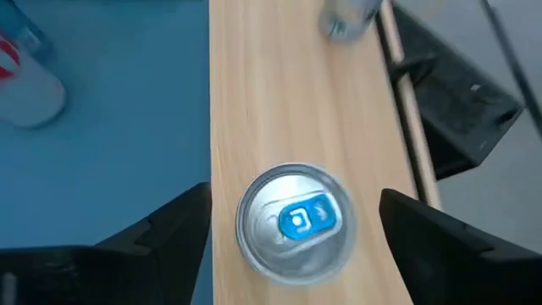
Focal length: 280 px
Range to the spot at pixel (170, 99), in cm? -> 32.6 centimeters
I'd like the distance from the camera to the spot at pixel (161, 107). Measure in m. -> 0.322 meters
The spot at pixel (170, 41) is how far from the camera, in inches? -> 13.9 inches
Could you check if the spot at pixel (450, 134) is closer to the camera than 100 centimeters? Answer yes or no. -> Yes
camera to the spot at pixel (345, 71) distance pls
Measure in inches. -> 12.0 inches
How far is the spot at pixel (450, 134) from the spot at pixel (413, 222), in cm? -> 70.1 centimeters
